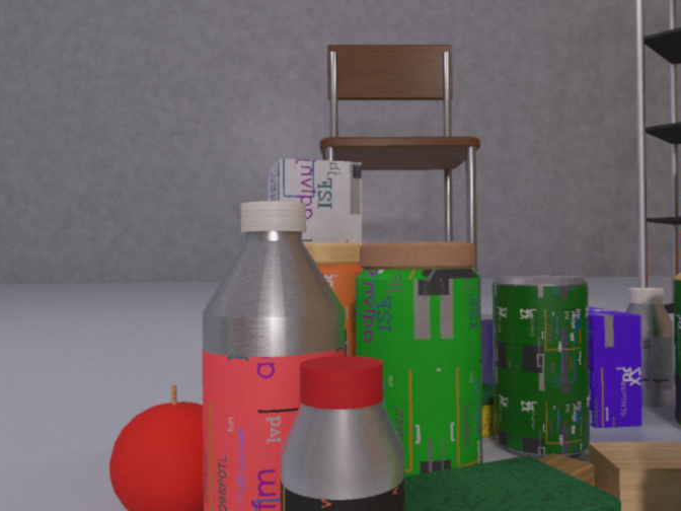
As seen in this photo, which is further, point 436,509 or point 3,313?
point 3,313

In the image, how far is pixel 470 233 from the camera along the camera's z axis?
1.575 meters

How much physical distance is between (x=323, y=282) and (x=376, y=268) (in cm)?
6.6

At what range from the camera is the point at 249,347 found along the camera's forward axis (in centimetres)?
24.6

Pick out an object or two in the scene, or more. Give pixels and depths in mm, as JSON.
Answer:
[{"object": "can", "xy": [541, 365], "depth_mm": 387}, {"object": "block", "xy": [644, 473], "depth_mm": 308}, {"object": "bottle", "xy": [261, 355], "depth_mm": 245}, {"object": "jar", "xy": [425, 347], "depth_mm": 313}]

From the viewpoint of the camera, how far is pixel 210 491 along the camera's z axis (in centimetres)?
25.8

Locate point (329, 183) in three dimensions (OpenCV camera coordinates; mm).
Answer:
(-8, -59, 481)

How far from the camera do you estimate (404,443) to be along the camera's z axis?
1.033ft

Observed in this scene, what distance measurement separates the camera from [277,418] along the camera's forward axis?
0.245 meters

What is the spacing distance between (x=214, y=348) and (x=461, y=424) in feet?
0.475

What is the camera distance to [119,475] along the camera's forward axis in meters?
0.298

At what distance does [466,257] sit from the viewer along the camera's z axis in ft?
1.072

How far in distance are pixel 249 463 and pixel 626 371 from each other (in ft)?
1.119

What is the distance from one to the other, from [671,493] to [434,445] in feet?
0.424

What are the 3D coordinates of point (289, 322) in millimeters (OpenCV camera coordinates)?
(-21, 28, 246)

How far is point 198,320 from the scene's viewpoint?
1336 millimetres

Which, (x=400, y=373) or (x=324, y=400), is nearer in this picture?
(x=324, y=400)
